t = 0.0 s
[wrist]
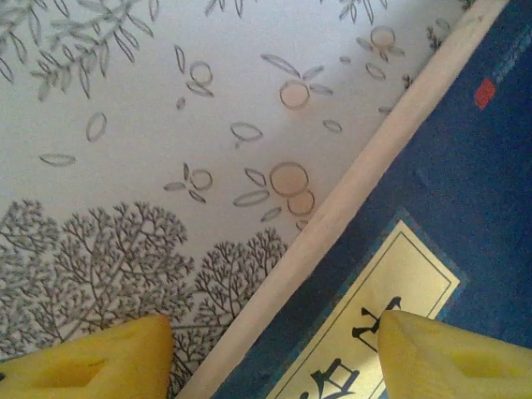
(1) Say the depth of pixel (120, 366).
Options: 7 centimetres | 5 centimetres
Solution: 7 centimetres
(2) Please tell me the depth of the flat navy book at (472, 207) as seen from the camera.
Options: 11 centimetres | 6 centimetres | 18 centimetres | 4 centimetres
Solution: 11 centimetres
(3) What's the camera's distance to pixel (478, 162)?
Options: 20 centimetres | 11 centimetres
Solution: 11 centimetres
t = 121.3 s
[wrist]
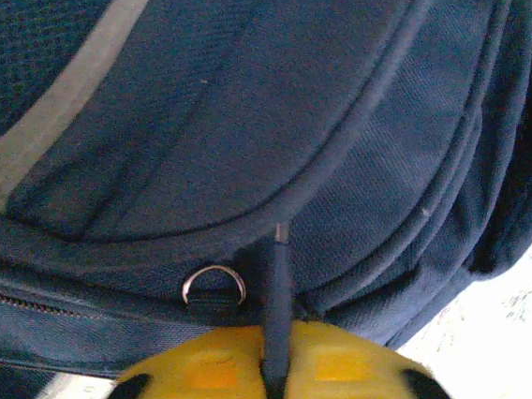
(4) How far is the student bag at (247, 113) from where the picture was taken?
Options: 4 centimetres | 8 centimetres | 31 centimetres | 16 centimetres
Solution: 8 centimetres
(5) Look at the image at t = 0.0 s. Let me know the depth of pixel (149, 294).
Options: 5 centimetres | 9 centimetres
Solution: 9 centimetres
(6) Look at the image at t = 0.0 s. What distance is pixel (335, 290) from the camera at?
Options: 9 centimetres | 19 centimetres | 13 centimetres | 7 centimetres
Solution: 9 centimetres
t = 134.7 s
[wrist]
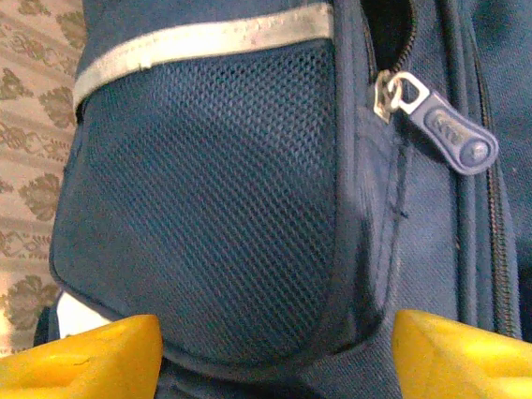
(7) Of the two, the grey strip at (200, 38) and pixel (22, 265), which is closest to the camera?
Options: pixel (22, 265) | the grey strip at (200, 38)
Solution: the grey strip at (200, 38)
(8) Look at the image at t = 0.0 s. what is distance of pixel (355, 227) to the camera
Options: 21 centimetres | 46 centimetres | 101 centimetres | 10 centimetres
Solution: 10 centimetres
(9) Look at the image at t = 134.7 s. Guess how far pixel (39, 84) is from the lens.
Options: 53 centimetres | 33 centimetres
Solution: 53 centimetres
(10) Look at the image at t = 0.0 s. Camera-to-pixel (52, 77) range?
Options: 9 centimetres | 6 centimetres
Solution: 9 centimetres
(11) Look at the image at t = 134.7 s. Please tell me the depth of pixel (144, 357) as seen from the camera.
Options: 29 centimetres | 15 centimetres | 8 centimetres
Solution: 8 centimetres
